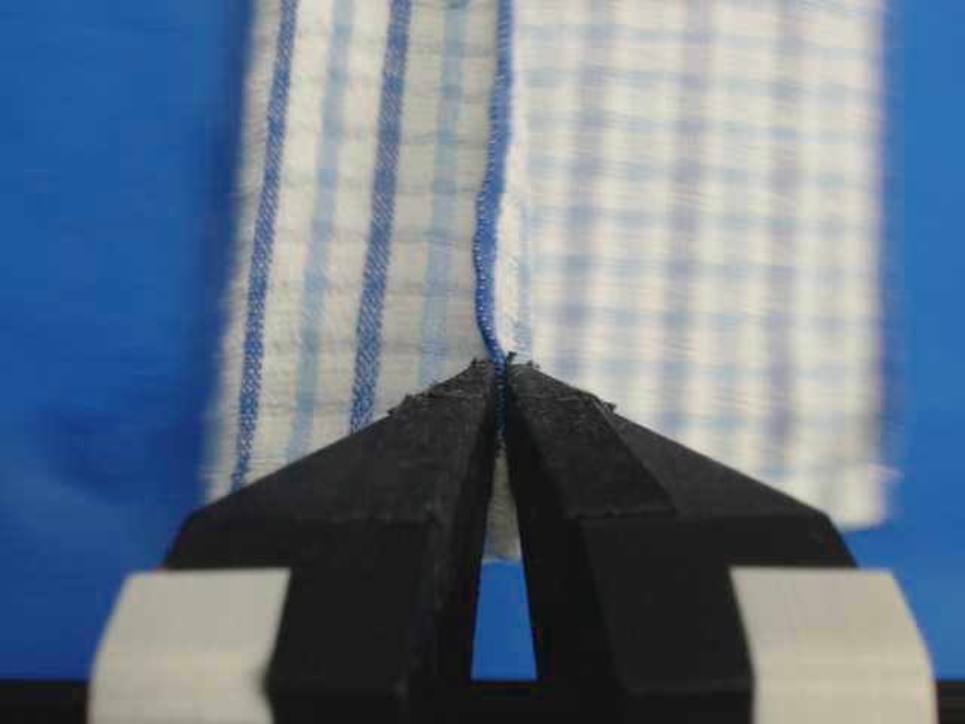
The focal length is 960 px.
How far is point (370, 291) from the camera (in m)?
0.237
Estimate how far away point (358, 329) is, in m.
0.235
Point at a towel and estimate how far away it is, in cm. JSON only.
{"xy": [618, 192], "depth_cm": 25.1}
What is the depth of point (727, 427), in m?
0.241
